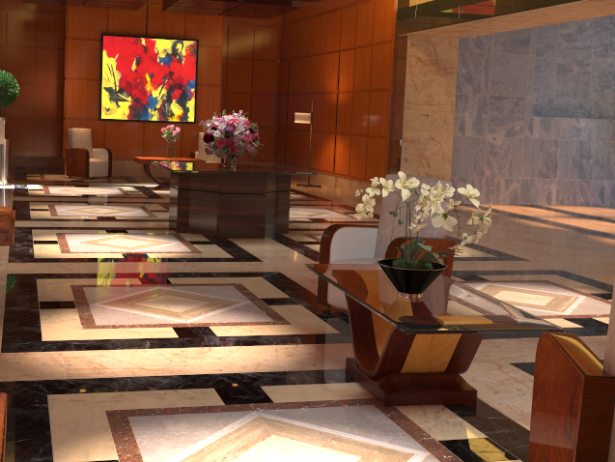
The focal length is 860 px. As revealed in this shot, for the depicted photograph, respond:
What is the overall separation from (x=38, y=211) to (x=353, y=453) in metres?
8.29

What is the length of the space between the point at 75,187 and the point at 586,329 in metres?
10.4

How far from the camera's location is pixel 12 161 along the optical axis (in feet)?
61.3

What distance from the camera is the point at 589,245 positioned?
1028cm

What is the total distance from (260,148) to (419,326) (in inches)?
670

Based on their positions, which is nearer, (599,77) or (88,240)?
(88,240)

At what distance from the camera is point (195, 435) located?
11.8 ft

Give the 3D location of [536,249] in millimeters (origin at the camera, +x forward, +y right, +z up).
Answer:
(9665, 2497, -199)

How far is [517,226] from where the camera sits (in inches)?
464

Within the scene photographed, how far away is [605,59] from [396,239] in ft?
37.4

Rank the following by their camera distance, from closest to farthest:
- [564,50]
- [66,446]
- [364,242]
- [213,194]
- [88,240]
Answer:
[66,446] < [364,242] < [88,240] < [213,194] < [564,50]

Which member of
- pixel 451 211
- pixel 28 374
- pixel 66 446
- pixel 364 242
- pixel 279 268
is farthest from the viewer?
pixel 451 211

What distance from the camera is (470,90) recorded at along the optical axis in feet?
47.6

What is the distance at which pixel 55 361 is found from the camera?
4487 millimetres

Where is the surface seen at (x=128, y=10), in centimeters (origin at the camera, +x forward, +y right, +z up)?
(1690, -361, 446)

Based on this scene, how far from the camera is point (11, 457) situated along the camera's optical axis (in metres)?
3.24

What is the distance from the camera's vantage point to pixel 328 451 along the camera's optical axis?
353cm

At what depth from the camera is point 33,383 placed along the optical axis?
13.5 feet

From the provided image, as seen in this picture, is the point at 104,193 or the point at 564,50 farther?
the point at 564,50

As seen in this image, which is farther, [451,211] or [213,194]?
[451,211]

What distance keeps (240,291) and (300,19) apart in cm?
1341

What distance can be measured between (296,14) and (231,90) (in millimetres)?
2372

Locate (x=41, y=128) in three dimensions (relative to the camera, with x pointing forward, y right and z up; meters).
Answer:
(18.74, -5.96, 2.31)
